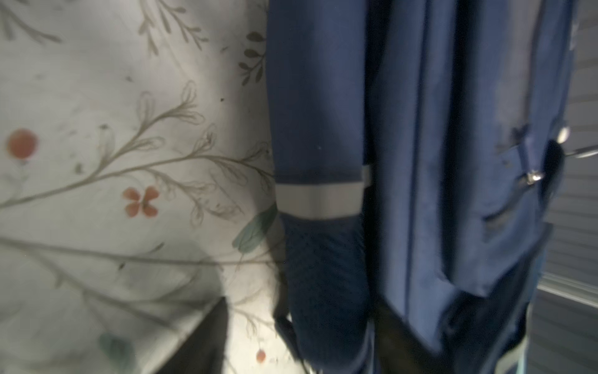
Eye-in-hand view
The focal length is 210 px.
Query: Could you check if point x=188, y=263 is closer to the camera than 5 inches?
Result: Yes
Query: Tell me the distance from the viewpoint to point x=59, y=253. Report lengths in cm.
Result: 6.7 centimeters or so.
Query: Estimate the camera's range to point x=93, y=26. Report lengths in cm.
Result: Approximately 6.8 centimeters.
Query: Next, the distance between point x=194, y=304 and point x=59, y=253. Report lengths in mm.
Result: About 50 millimeters, straight-line.
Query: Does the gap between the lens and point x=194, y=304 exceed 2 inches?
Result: Yes
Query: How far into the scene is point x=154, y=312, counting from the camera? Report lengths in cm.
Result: It's about 8.5 centimeters away.
